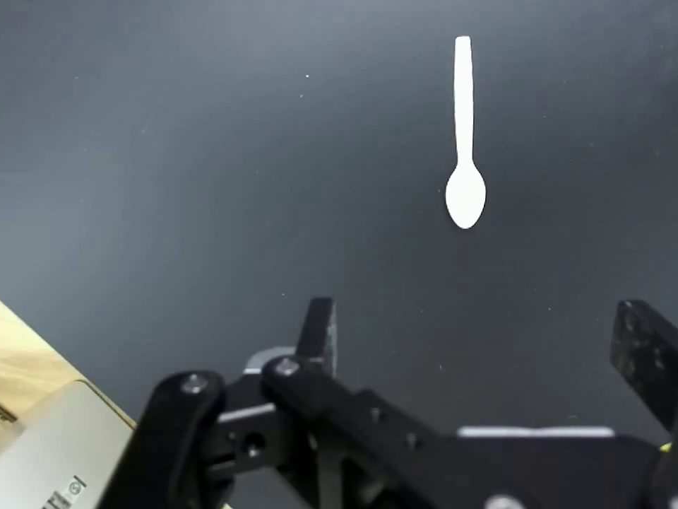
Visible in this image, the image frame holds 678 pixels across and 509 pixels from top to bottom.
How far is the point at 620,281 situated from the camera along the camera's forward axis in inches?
16.92

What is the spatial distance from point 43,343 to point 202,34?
1.35 m

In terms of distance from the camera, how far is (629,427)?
1.578 feet

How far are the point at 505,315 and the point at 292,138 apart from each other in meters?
0.24

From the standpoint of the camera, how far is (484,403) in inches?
19.27

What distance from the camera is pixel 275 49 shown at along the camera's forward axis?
1.298 ft

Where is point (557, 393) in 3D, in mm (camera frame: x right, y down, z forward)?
(208, 132, 477)

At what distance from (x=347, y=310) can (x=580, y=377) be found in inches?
8.94

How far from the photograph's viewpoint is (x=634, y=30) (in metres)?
0.36

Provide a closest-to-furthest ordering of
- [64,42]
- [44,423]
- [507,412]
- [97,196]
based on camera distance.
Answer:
[64,42], [97,196], [507,412], [44,423]

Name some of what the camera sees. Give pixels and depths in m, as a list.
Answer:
- white box (66, 452): 1.354 m

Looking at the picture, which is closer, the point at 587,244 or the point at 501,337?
the point at 587,244

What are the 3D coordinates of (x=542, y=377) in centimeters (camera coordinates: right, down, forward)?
(19.1, 11.5, 47.2)

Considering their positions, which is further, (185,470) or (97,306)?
(97,306)

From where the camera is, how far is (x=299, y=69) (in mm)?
399

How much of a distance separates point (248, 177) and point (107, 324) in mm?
202

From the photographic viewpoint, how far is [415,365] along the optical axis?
19.01 inches

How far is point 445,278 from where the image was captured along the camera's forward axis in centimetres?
44.7
